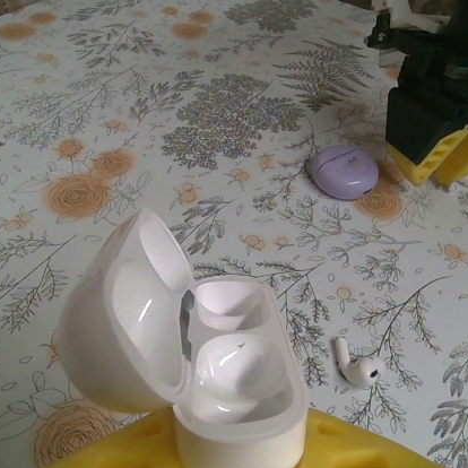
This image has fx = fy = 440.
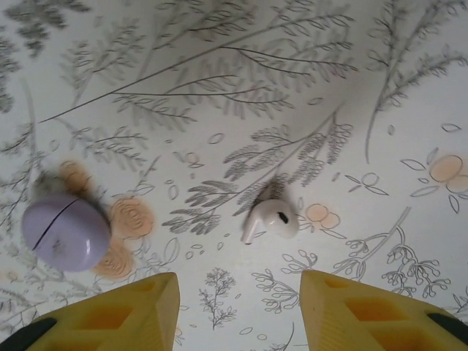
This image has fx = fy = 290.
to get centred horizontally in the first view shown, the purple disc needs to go left.
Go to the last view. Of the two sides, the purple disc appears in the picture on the left.
